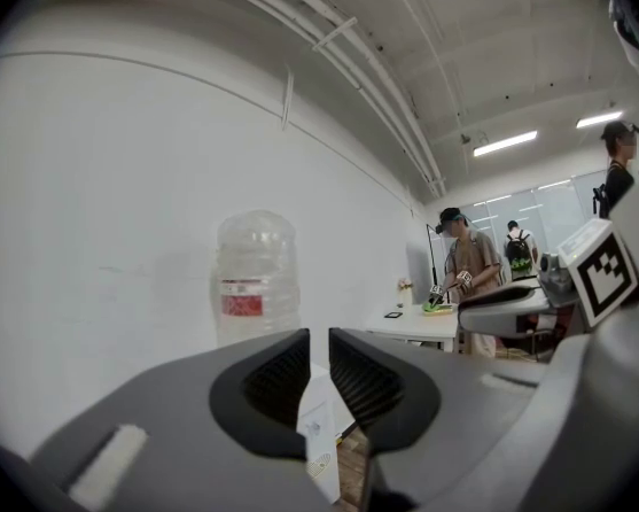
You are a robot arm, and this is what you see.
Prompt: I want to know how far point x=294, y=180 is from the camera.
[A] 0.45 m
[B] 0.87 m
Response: [B]

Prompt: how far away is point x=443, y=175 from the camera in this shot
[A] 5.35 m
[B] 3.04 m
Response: [B]

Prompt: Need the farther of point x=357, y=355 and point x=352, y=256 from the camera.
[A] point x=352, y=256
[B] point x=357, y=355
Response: [A]

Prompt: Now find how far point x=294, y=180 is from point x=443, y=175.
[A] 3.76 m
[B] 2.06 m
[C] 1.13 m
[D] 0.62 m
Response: [A]

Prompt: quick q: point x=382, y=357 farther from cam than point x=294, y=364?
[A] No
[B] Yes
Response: [A]

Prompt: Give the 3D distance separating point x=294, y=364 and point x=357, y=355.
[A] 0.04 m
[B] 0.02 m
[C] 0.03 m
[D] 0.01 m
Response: [A]

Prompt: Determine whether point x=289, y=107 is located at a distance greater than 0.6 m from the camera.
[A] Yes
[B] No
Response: [A]

